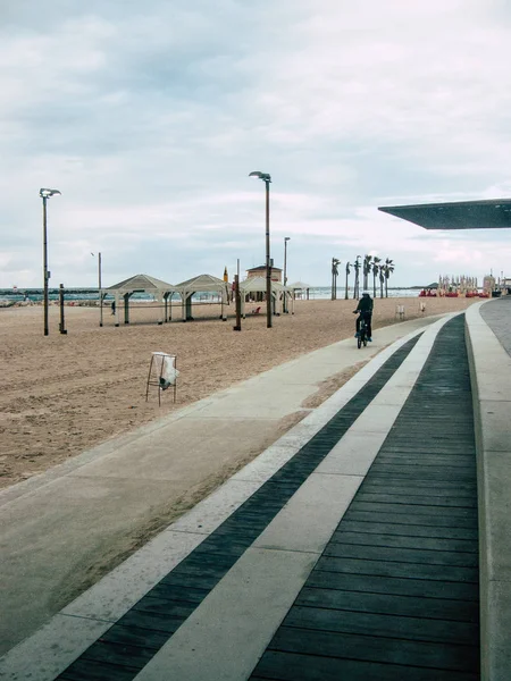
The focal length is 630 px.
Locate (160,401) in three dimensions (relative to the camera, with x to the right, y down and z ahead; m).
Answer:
(-1.56, 1.00, 10.44)

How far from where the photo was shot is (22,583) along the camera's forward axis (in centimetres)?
370

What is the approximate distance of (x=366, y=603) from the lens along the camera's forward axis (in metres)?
3.20

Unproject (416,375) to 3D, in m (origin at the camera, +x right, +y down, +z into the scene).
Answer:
(2.83, 0.61, 11.14)

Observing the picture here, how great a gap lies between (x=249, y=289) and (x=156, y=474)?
114ft

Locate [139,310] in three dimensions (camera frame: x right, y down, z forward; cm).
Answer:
(-1254, -324, 6825)

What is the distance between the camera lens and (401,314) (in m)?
35.6

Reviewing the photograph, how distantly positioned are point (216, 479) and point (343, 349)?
12729mm

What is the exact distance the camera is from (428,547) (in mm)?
3859

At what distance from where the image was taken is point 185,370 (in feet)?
50.0

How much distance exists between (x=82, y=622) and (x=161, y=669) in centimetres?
66

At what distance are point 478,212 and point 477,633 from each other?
35.3 metres

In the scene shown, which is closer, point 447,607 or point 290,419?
point 447,607

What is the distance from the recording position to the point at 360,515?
4434 millimetres

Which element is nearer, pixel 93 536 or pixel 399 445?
pixel 93 536

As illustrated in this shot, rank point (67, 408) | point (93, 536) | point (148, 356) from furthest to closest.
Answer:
point (148, 356), point (67, 408), point (93, 536)

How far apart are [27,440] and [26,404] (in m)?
3.05

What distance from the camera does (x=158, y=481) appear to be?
18.8ft

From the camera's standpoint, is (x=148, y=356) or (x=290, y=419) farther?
(x=148, y=356)

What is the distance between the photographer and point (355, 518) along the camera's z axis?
4.40 metres

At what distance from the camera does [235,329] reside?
30.8 meters

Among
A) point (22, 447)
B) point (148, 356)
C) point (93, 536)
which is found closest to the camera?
point (93, 536)

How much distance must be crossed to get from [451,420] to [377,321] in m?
28.6
